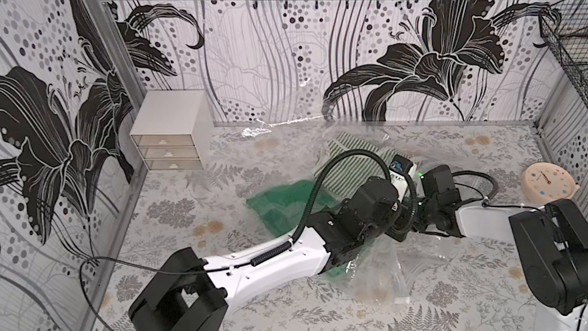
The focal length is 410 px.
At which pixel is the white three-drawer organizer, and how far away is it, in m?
(171, 129), 1.025 m
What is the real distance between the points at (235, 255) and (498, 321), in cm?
63.1
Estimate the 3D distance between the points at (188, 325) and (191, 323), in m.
0.007
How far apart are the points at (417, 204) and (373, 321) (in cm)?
26.5
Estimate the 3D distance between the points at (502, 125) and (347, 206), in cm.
79.9
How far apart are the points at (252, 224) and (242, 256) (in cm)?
51.3
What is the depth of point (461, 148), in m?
1.173
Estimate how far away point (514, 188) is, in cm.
108.5
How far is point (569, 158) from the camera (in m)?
1.148
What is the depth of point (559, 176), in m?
1.073
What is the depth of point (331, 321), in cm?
86.8
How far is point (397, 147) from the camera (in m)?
1.144
